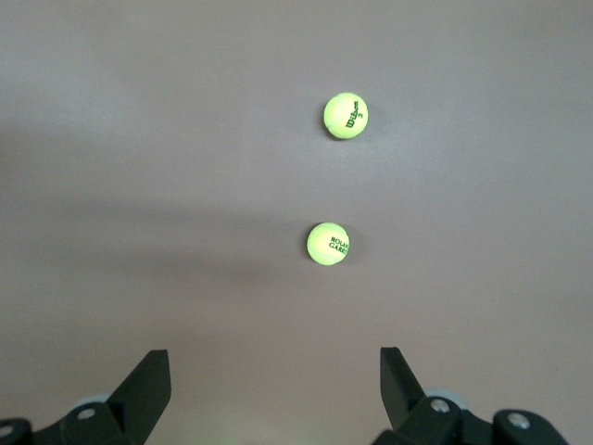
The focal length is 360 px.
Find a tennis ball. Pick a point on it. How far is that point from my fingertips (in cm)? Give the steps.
Where the fingertips would meet: at (275, 354), depth ≈ 16.4 cm
Tennis ball: at (345, 113), depth ≈ 53.2 cm
Forward = object depth − fingertip depth = 53.2 − 16.4 = 36.8 cm
Right of the fingertips ≈ 8.0 cm
Down from the fingertips ≈ -22.4 cm
Distance = √(forward² + right² + down²) = √(36.8² + 8.0² + (-22.4)²) = 43.8 cm
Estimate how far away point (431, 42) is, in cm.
56.5
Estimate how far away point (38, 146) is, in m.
0.602
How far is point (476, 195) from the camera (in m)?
0.602
